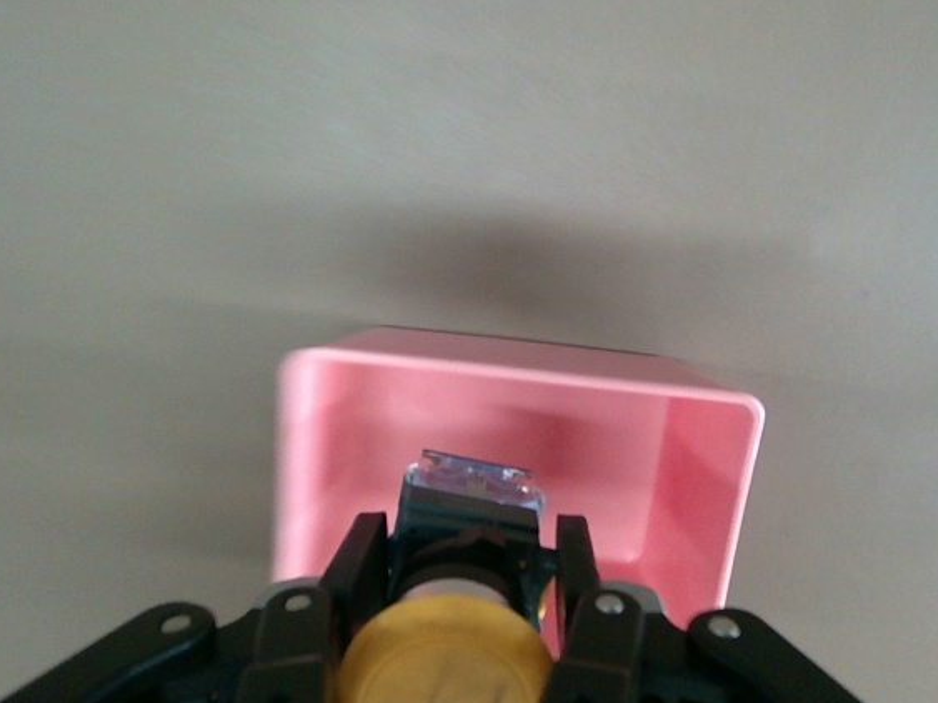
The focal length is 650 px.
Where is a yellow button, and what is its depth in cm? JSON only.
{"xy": [444, 653], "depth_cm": 10.8}
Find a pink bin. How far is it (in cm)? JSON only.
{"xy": [633, 445], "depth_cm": 26.9}
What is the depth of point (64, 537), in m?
0.264
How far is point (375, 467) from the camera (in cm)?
26.5
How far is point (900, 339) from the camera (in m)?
0.267
